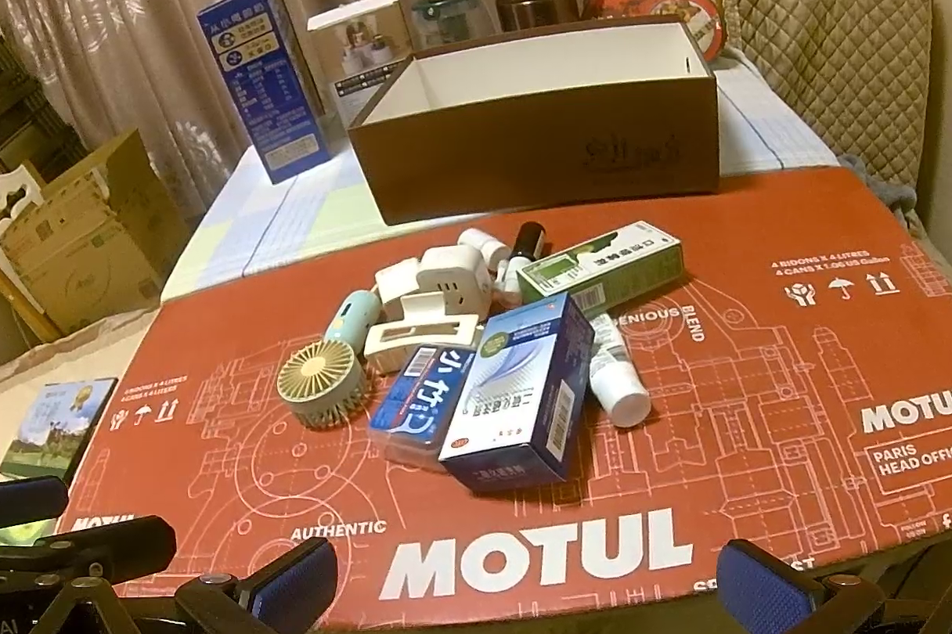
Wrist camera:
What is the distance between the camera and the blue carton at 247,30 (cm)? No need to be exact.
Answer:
56 cm
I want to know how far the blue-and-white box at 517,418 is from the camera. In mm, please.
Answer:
313 mm
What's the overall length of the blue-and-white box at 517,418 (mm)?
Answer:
125 mm
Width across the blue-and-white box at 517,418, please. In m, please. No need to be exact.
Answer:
0.07 m
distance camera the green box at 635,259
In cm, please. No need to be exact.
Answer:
41 cm
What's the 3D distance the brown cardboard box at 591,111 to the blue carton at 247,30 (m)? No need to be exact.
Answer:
0.47 m
